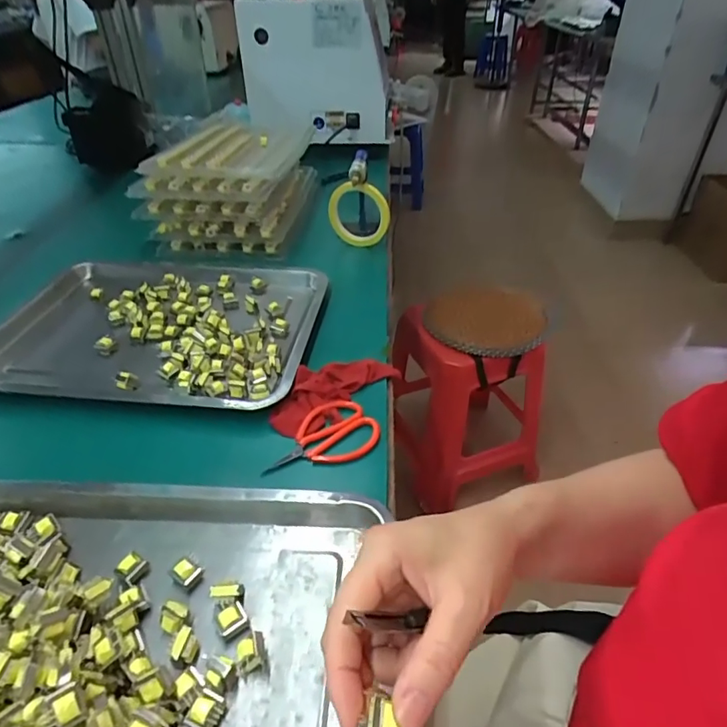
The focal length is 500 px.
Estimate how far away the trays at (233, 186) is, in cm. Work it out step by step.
Edges: (129, 187), (314, 186)
True size ≈ 32.0 cm
Size in pixels = √((314 − 129)² + (187 − 186)²) = 185 px
Distance from the camera = focal length × true size ÷ size in pixels = 500 × 32.0 ÷ 185 = 86.5 cm
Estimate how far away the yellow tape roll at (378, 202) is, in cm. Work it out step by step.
Edges: (365, 182), (365, 247)
True size ≈ 10.2 cm
Size in pixels = 247 − 182 = 65 px
Distance from the camera = focal length × true size ÷ size in pixels = 500 × 10.2 ÷ 65 = 78.5 cm
